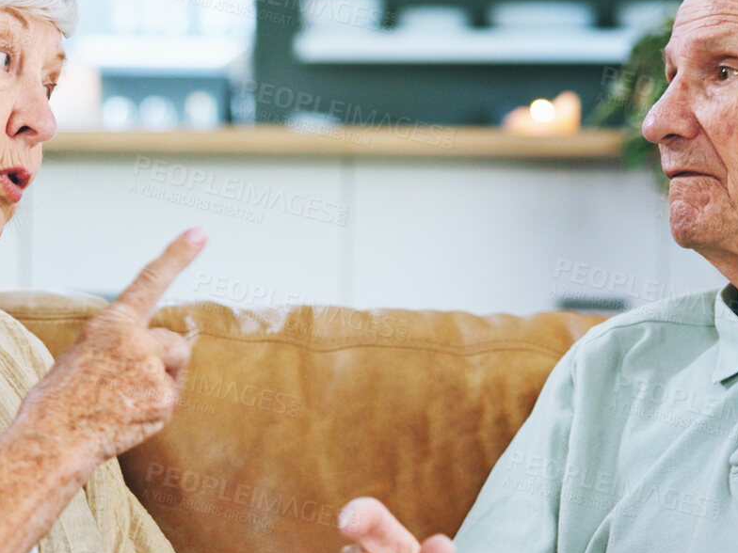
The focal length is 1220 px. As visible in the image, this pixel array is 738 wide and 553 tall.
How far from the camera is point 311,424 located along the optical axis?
4.74 ft

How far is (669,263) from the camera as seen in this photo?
306 cm

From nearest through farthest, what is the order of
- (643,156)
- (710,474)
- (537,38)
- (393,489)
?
1. (710,474)
2. (393,489)
3. (643,156)
4. (537,38)

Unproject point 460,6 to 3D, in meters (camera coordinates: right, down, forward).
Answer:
(0.38, -1.13, 5.20)

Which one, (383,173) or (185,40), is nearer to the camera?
(383,173)

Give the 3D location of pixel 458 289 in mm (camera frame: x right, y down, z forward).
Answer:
(227, 34, 3125)

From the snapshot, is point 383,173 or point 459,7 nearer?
point 383,173

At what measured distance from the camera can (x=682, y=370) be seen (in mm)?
1293

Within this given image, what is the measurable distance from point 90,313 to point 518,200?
175cm

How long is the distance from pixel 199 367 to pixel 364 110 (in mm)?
3788

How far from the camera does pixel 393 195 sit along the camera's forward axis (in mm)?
3066

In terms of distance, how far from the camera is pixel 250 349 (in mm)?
1482

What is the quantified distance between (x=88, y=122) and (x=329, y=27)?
1.63 meters

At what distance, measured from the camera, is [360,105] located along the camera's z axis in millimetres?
5163

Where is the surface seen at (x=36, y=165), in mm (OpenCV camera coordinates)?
(-331, -110, 1200)

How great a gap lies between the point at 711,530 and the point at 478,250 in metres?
1.98

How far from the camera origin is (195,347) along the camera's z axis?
1476 millimetres

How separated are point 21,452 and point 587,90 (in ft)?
14.3

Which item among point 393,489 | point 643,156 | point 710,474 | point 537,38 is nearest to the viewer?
point 710,474

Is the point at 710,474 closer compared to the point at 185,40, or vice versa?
the point at 710,474

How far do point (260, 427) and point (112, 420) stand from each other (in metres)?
0.51

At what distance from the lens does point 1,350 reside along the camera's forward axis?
4.04 ft

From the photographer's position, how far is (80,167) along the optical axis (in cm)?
299
